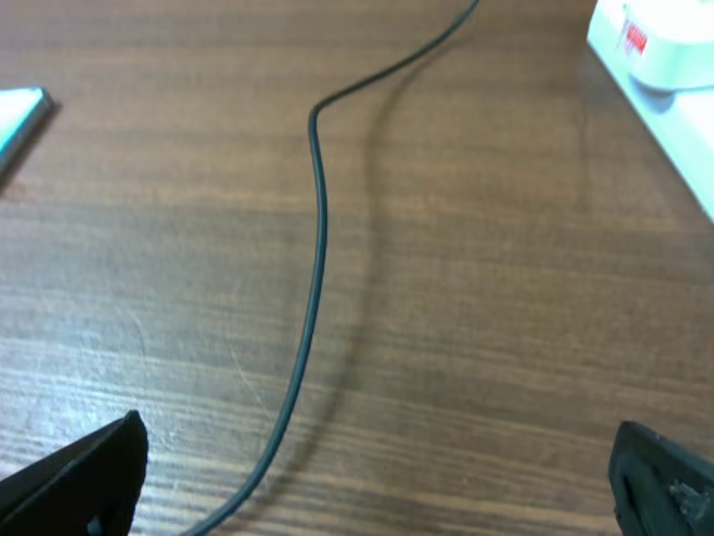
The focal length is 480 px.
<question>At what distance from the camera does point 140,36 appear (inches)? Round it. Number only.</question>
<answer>14</answer>
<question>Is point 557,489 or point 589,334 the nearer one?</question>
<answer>point 557,489</answer>
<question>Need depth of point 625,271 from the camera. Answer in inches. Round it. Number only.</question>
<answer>8</answer>
